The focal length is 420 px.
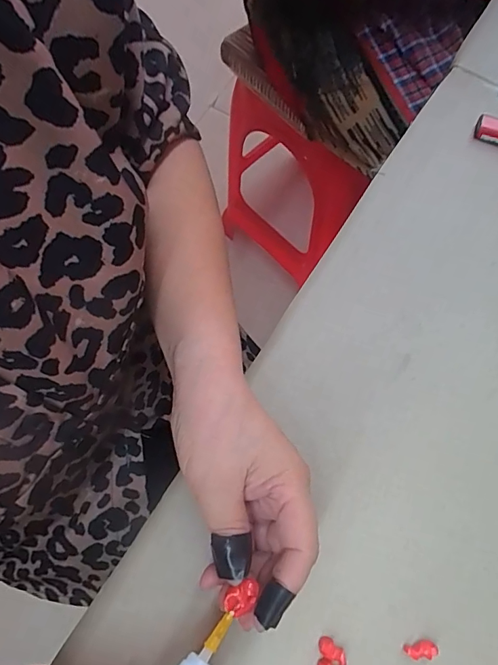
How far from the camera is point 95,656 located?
8.89 inches

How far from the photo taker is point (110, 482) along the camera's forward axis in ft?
1.16

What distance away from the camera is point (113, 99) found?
0.22 metres

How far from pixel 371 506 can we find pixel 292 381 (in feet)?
0.31

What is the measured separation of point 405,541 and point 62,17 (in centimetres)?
30.6

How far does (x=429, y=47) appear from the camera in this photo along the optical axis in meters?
0.53

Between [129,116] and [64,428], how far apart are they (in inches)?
7.13

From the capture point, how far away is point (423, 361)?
27.9 centimetres

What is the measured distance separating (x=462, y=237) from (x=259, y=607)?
0.28 m

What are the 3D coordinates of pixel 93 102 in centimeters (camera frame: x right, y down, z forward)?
(-7.0, -10.4, 21.3)

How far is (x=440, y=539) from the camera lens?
243mm

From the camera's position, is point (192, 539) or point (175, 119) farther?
point (175, 119)

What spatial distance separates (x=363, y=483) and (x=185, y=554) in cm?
11.7

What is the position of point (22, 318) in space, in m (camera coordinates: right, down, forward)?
(-0.097, -0.004, 0.193)

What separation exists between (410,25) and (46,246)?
541 millimetres

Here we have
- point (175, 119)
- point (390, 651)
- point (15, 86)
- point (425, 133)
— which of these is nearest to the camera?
point (15, 86)

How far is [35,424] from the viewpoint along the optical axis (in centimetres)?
22.8

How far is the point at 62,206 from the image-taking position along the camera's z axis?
0.21m

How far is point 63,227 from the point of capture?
0.689 ft

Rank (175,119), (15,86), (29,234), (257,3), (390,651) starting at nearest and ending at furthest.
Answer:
(15,86) < (29,234) < (390,651) < (175,119) < (257,3)

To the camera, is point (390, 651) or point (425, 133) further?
point (425, 133)

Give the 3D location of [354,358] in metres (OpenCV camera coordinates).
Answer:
(0.072, 0.019, 0.283)

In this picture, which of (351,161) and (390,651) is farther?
(351,161)
